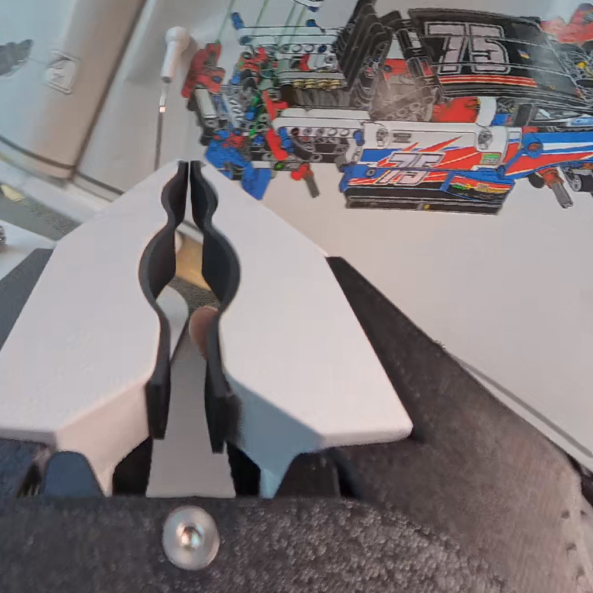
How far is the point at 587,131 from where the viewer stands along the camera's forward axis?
191mm

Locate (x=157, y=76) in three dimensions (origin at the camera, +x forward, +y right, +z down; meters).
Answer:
(0.189, -0.062, -0.099)

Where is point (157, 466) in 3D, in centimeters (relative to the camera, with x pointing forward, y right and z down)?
(30.7, -9.0, 10.3)

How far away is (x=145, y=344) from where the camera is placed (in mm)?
75

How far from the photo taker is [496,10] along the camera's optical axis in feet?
0.619

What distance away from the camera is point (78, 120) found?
7.37 inches

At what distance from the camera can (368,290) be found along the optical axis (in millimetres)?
93

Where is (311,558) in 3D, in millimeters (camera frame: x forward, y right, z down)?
(55, 0, 26)

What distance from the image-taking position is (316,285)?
0.301ft

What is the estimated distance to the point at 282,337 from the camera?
3.20 inches

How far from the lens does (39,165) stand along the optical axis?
0.186 m

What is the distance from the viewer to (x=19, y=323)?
0.073 meters
